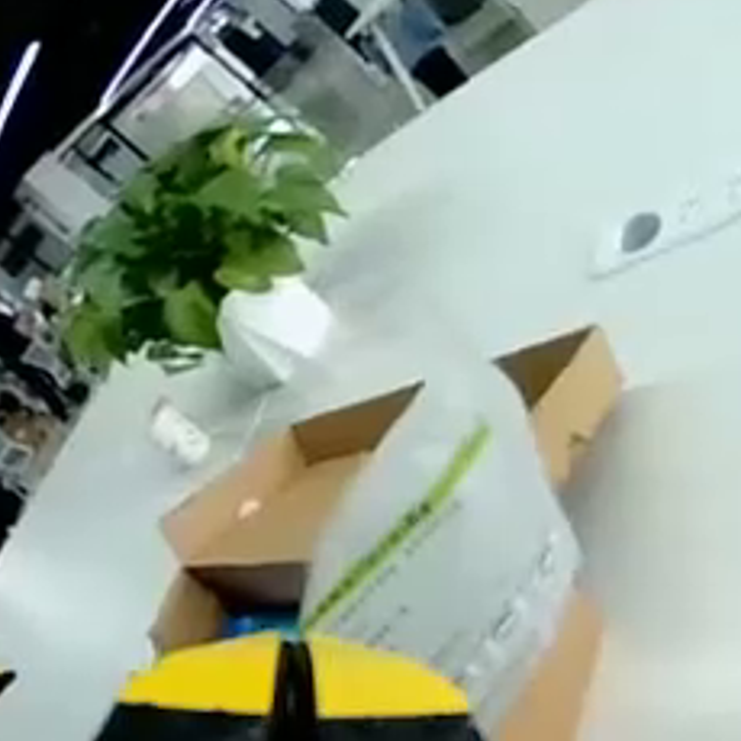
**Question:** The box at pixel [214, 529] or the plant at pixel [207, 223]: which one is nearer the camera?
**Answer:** the box

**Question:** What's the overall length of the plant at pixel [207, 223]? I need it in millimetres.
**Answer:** ~365 millimetres

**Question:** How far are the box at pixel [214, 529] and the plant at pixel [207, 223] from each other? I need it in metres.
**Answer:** ~0.339 metres

